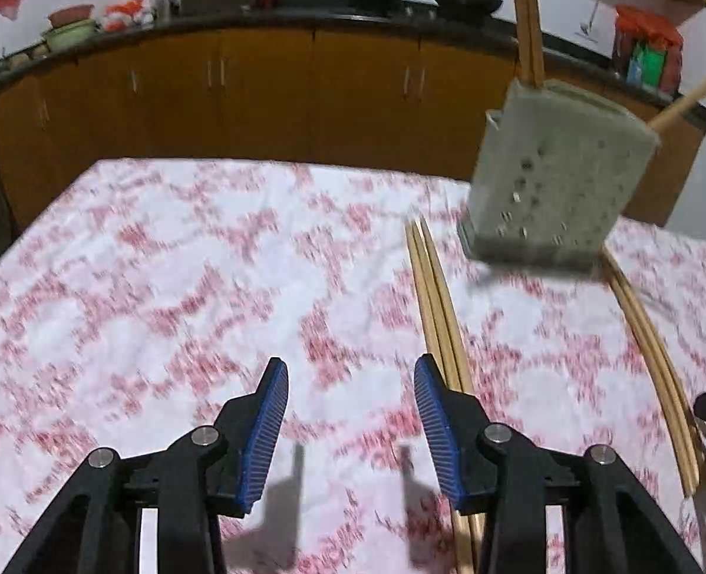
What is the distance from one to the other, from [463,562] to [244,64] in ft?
4.911

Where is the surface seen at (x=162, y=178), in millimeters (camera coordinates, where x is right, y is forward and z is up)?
(-204, 340, 115)

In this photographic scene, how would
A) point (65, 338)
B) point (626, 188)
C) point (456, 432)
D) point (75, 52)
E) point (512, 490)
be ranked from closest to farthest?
point (512, 490)
point (456, 432)
point (65, 338)
point (626, 188)
point (75, 52)

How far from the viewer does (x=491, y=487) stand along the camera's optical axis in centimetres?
6.6

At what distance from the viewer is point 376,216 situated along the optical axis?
0.316m

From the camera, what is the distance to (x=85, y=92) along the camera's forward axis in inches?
46.61

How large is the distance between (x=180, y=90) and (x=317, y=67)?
0.591 meters

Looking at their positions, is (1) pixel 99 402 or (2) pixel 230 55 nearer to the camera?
(1) pixel 99 402

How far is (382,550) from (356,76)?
1.389 metres

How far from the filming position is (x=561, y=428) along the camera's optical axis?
0.583 feet

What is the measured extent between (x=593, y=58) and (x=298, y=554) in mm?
2326

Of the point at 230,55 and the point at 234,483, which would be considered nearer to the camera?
the point at 234,483

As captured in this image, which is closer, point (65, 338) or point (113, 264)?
point (65, 338)

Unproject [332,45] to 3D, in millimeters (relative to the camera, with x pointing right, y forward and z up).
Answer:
(-76, 1110, 873)

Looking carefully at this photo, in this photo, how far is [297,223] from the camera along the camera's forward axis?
29.9cm

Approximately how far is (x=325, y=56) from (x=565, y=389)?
1.330m

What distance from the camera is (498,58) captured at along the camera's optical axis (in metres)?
1.086

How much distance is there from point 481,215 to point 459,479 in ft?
0.742

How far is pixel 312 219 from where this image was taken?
304 millimetres

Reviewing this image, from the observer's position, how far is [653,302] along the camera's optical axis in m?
0.269

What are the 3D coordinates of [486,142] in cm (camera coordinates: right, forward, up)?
(10.2, 24.9, 10.9)

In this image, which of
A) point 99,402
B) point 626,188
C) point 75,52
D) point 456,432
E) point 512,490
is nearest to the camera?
point 512,490

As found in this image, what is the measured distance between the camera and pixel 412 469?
0.529 feet
